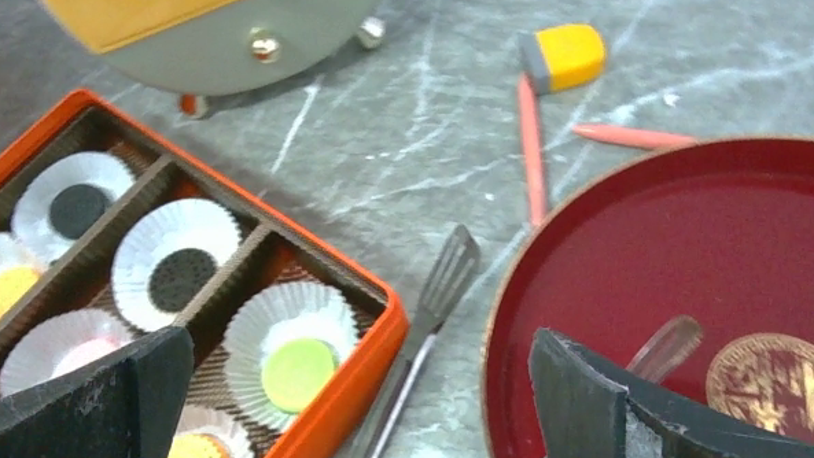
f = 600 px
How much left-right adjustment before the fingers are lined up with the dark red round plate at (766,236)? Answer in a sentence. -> Taken left-right from the claw, the dark red round plate at (766,236) is located 22.6 cm right.
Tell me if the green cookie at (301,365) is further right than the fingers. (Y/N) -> N
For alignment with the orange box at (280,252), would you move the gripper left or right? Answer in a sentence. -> From the hand's current position, the orange box at (280,252) is to the left.
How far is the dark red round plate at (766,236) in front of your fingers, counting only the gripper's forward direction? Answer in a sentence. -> Counting only the direction the gripper points, the dark red round plate at (766,236) is ahead of the jaw tips by 15.2 cm.
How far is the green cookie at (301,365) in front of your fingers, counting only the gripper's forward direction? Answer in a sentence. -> Along the gripper's pointing direction, the green cookie at (301,365) lies ahead of the fingertips by 10.2 cm.
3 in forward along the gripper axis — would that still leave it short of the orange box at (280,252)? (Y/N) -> Y
